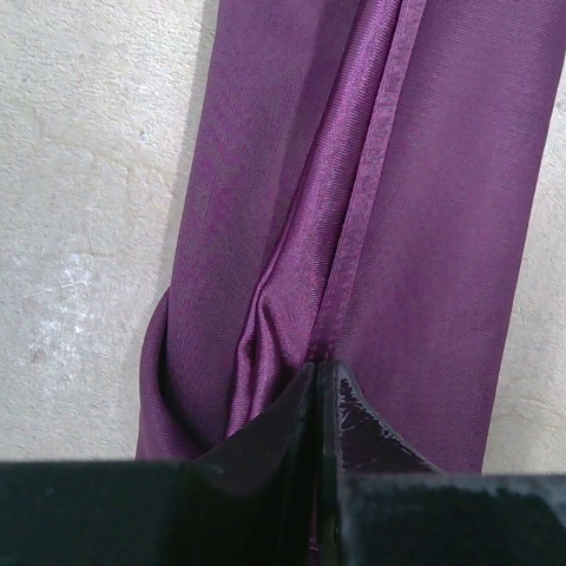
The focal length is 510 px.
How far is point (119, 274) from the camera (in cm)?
14.4
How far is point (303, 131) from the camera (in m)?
0.140
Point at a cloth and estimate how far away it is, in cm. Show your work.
Pixel: (377, 106)
Opposite edges: (186, 194), (519, 262)
Size in the image = √((519 − 186)² + (262 − 194)²) = 340 px
Actual size ≈ 10.1 cm
Distance = focal length × actual size ÷ size in the image = 510 × 10.1 ÷ 340 = 15.2 cm
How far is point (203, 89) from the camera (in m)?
0.139
